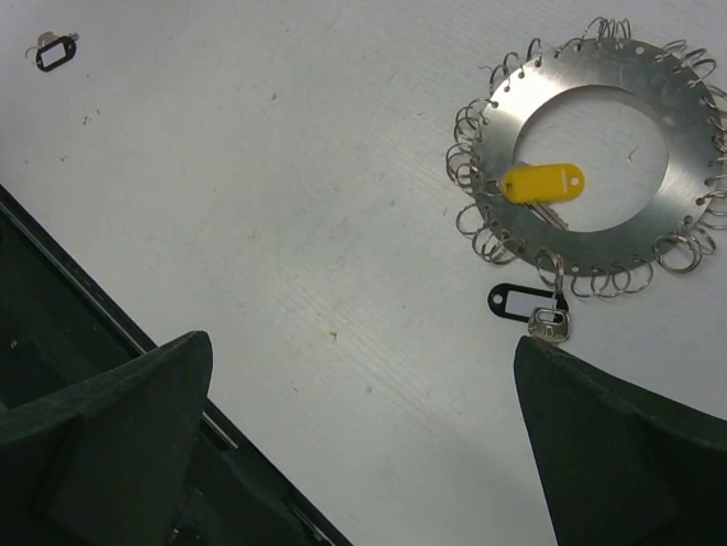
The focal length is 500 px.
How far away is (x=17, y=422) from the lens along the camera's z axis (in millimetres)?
81

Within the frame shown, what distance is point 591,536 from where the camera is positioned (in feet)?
0.316

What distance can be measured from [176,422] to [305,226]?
0.859 ft

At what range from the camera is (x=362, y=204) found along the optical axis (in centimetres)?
35.9

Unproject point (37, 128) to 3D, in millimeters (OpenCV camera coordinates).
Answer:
(-316, -140, 490)

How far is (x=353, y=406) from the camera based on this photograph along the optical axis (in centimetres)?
35.0

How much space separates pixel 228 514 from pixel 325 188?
10.21 inches

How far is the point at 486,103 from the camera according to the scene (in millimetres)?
331

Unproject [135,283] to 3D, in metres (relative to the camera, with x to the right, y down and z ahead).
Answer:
(-0.195, 0.009, 0.432)

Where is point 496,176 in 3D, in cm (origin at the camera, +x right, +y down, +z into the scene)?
(8.4, -6.1, 31.7)

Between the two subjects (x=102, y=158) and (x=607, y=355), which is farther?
(x=102, y=158)

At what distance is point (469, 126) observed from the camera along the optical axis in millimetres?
335

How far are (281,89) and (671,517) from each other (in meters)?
0.381

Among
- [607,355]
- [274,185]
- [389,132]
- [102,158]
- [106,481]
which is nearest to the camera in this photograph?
[106,481]

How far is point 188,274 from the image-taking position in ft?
1.350

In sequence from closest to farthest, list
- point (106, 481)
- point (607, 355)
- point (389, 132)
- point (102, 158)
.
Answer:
point (106, 481) → point (607, 355) → point (389, 132) → point (102, 158)

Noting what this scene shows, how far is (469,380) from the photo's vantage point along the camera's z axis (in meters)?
0.322

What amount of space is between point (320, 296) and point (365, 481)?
5.23 inches

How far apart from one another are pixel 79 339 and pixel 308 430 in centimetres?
23.7

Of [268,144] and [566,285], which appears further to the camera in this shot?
[268,144]

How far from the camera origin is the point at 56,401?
0.092m

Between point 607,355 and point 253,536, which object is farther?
point 253,536

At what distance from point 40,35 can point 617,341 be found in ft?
1.896
